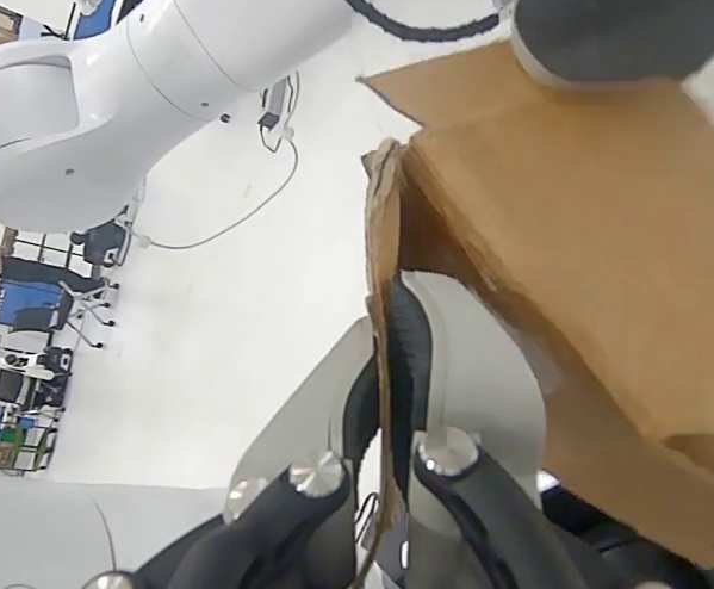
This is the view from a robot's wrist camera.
The spot at x=578, y=318 is how far from the camera? -> About 0.13 m from the camera.
Which is closest to the camera between the spot at x=55, y=425 and the spot at x=433, y=361? -> The spot at x=433, y=361 is in front.
So how far away from us is the spot at x=333, y=187 in this picture? -> 2.19 m or so.
